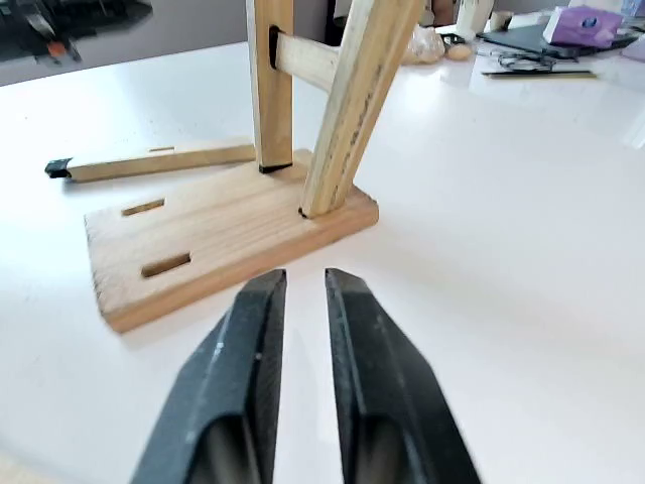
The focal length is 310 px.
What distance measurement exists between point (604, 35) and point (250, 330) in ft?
3.12

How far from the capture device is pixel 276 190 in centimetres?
29.0

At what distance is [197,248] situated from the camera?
23.3cm

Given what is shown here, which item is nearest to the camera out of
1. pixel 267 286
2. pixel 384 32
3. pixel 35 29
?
pixel 267 286

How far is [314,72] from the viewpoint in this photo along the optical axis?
8.53 inches

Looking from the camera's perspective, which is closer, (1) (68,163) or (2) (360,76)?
(2) (360,76)

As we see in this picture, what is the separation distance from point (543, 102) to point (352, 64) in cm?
44.1

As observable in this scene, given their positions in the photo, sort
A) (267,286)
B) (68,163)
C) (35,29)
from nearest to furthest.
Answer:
(267,286) < (35,29) < (68,163)

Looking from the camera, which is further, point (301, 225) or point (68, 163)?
point (68, 163)

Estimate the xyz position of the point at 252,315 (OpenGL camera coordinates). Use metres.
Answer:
(-0.014, -0.013, -0.069)

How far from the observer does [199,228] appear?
250 mm

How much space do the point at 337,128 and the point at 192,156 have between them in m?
0.22

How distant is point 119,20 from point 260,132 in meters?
0.14

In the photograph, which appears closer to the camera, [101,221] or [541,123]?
[101,221]

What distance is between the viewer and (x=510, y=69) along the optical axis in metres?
0.56

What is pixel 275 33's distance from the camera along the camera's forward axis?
0.800ft

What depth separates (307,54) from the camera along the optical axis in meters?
0.22

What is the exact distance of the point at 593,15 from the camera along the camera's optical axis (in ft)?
1.96

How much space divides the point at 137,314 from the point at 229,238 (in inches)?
3.21

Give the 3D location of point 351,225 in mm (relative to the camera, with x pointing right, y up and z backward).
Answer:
(31, 29, -263)

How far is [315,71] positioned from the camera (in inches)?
8.48

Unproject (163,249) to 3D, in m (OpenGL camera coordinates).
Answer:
(-0.115, 0.008, -0.233)

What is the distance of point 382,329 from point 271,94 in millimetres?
266
